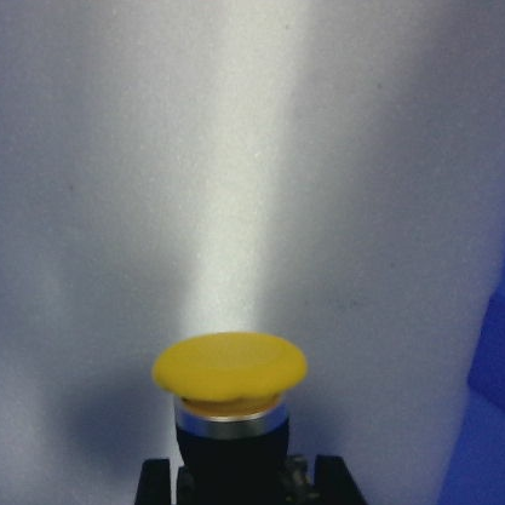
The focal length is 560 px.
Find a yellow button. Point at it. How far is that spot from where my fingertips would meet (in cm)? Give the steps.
Where the fingertips would meet: pixel (242, 492), depth ~ 16.0 cm
Yellow button: pixel (224, 367), depth ~ 14.1 cm
Ahead = object depth - fingertip depth = 14.1 - 16.0 = -1.9 cm
Right of the fingertips ~ -0.6 cm
Down from the fingertips ~ -3.8 cm
Total distance = sqrt(ahead**2 + right**2 + down**2) = sqrt((-1.9)**2 + (-0.6)**2 + (-3.8)**2) = 4.3 cm
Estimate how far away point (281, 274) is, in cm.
18.0
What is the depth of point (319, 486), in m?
0.143
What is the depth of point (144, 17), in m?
0.155
